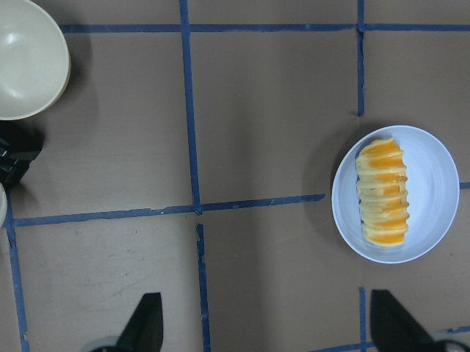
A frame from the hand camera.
Q: In the photo, does the bread @ (382,192) appear to the left of the hand?
A: nope
Q: Distance the end effector must still advance to draw even with the bread @ (382,192)? Give it in inches.
A: roughly 11.9 in
